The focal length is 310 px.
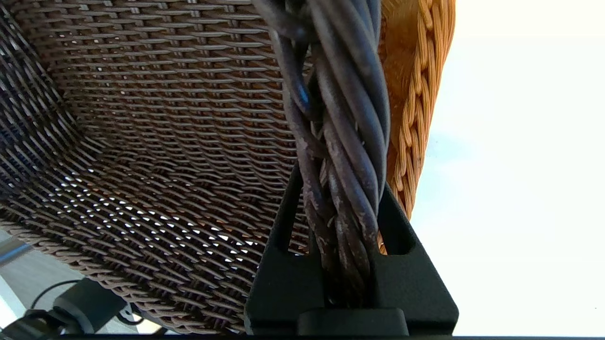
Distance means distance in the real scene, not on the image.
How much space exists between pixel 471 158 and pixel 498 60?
0.083m

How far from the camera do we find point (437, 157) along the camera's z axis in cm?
28.2

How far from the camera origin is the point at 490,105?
0.251 meters

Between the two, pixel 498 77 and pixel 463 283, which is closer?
pixel 498 77

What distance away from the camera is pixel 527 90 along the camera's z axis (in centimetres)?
23.9

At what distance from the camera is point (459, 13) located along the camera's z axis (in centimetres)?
23.6

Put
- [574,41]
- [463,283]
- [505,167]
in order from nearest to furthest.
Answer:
[574,41], [505,167], [463,283]

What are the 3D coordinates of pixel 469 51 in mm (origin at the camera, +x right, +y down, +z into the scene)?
(133, -96, 243)

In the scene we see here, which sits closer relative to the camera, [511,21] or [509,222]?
[511,21]

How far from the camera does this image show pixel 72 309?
0.445m

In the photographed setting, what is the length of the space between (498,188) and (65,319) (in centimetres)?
59.0

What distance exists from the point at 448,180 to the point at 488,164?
35mm

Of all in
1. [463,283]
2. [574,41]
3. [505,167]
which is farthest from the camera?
[463,283]

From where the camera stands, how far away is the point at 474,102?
0.255m

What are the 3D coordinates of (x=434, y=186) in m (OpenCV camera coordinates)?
(0.126, 0.014, 0.293)

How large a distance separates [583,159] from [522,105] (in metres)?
0.065

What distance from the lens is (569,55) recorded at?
0.222m

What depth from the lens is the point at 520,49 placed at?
23.1 centimetres

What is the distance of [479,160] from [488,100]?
53 mm

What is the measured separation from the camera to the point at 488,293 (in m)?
0.315

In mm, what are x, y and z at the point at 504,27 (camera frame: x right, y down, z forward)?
(152, -109, 229)

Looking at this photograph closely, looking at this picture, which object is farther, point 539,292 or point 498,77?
point 539,292

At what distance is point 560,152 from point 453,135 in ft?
0.267
